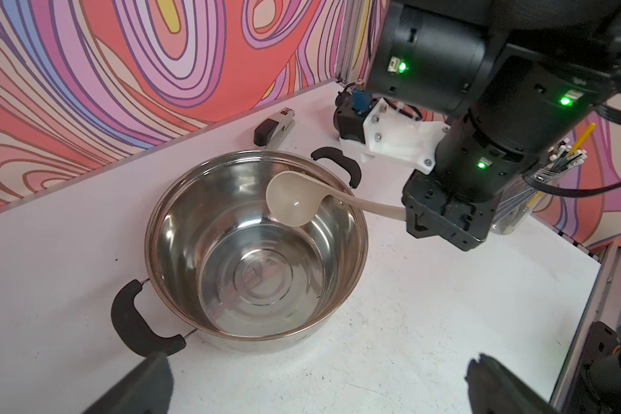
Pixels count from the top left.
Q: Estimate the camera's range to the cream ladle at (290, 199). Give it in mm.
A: The cream ladle at (290, 199) appears at a camera distance of 468 millimeters.
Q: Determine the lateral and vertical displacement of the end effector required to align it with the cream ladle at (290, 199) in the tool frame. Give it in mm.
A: To center the cream ladle at (290, 199) on the tool axis, the gripper moves 45 millimeters to the left and 124 millimeters down.
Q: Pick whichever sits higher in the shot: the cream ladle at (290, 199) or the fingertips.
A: In the shot, the cream ladle at (290, 199) appears higher than the fingertips.
